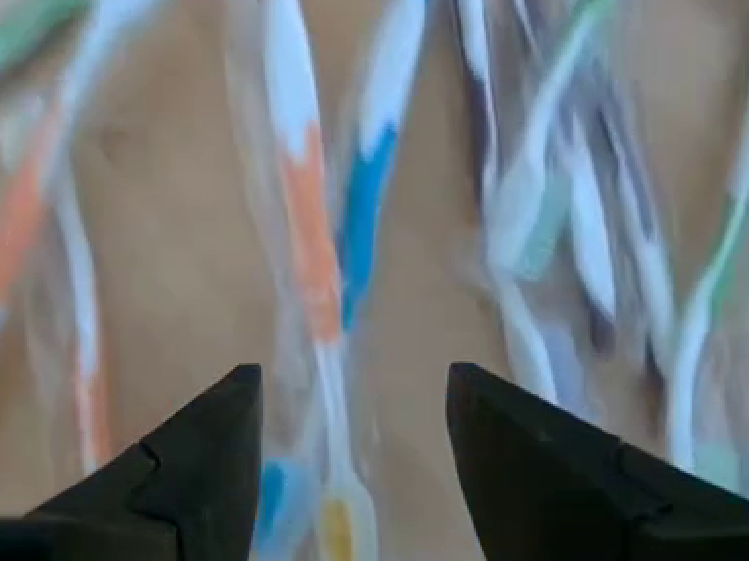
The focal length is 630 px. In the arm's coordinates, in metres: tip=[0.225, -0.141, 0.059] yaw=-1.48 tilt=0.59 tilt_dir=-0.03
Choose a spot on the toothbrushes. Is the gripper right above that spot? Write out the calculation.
Toothbrushes: at (310, 218)
Going straight down, the gripper lands at: (312, 400)
Gap right in the picture ≈ 0.000 m
Gap up in the picture ≈ 0.050 m
Picture right, in the arm's axes = (cos(yaw), sin(yaw)) = (cos(-1.48), sin(-1.48)) = (0.091, -0.996)
Picture up, in the arm's axes = (-sin(yaw), cos(yaw)) = (0.996, 0.091)
Move = gap right * picture right + gap up * picture up = 0.000 * (0.091, -0.996) + 0.050 * (0.996, 0.091) = (0.050, 0.005) m
Target = tip + move = (0.225, -0.141) + (0.050, 0.005) = (0.275, -0.136) m
Length of the move = sqrt(0.050^2 + 0.005^2) = 0.050 m
Lined up (within 0.02 m)? 0.050 >= 0.02, so no
